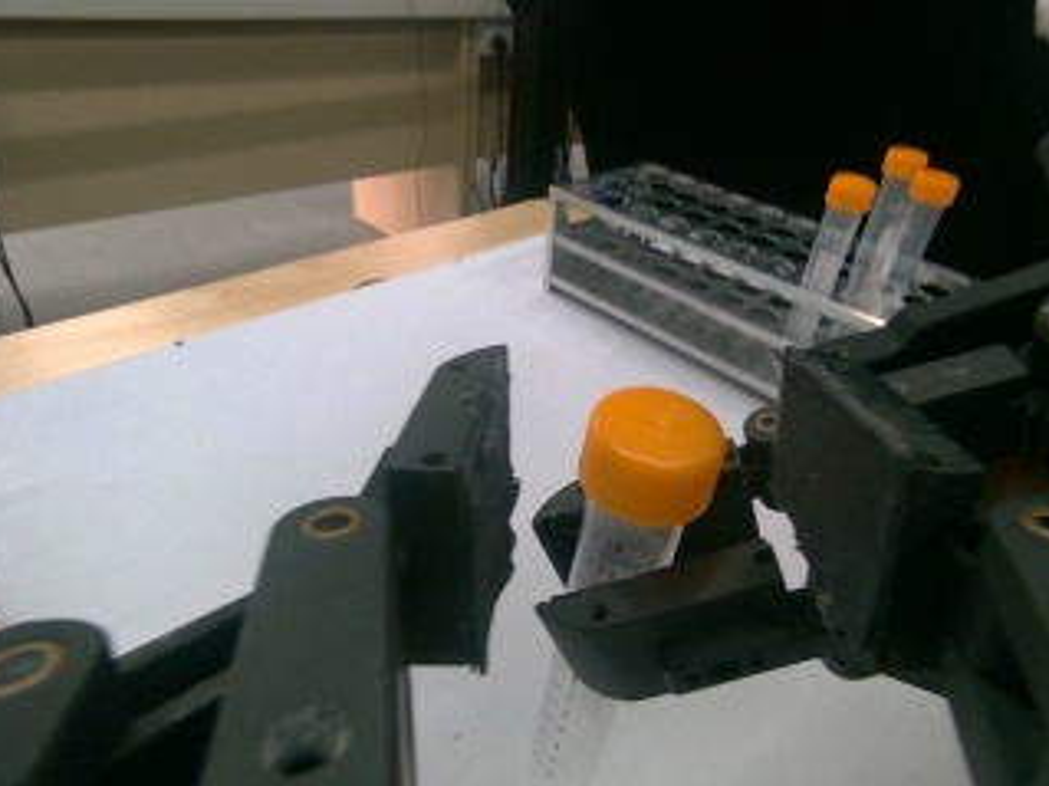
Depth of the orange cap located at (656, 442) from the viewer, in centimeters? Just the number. 10
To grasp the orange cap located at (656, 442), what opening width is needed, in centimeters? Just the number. 2
